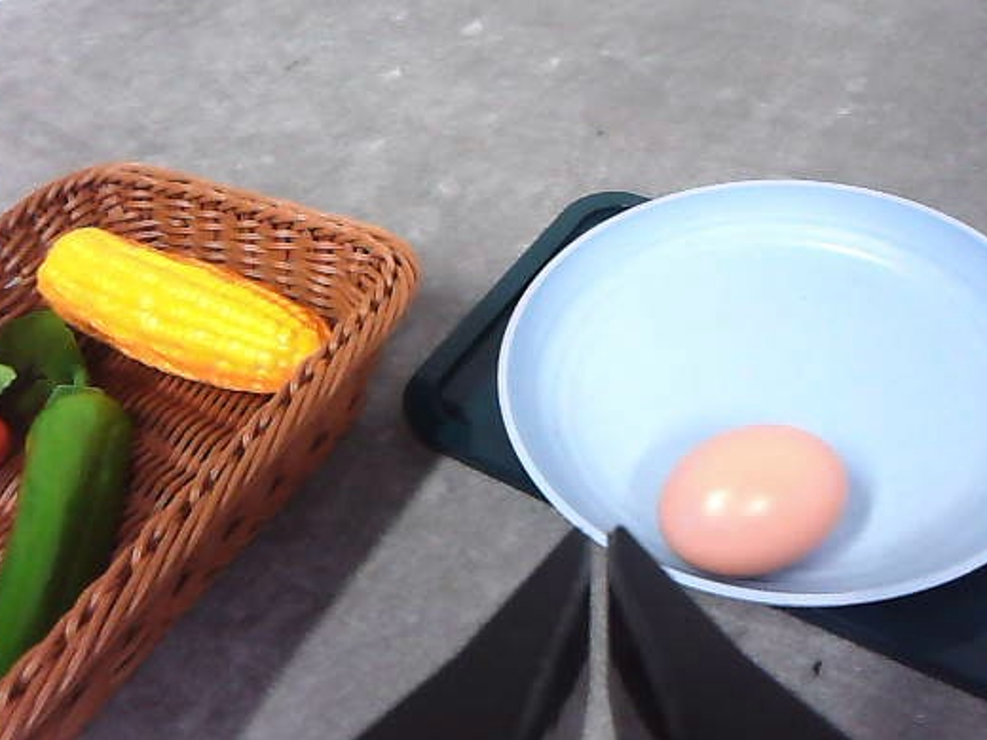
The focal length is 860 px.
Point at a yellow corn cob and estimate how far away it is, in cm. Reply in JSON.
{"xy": [169, 308], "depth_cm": 32.1}
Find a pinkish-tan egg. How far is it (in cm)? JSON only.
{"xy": [756, 501], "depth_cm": 24.5}
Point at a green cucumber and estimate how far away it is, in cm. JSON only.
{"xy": [46, 513], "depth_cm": 27.3}
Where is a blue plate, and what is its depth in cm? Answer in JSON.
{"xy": [786, 312], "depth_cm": 34.3}
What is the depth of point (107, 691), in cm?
25.9
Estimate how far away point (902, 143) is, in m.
0.43
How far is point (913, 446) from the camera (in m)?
0.29
